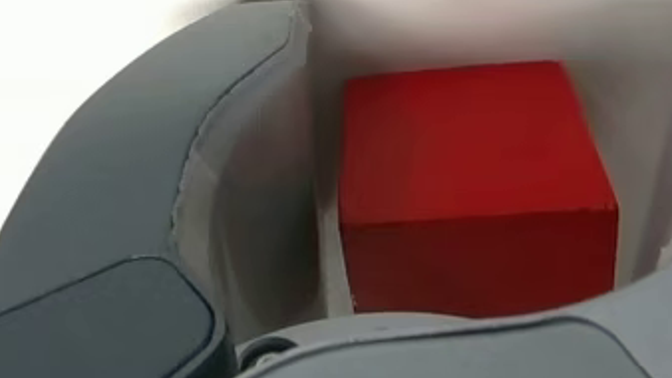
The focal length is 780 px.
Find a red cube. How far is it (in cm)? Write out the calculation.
Position in the image: (474, 180)
Edge pixels: (339, 201), (609, 182)
Size in the image = sqrt((609 - 339)**2 + (201 - 182)**2) = 271 px
Physical size ~ 4.0 cm
Distance = focal length * physical size / size in the image = 780 * 4.0 / 271 = 11.5 cm
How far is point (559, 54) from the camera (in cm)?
14.0
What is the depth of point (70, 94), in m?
0.152
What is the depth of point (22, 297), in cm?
7.6
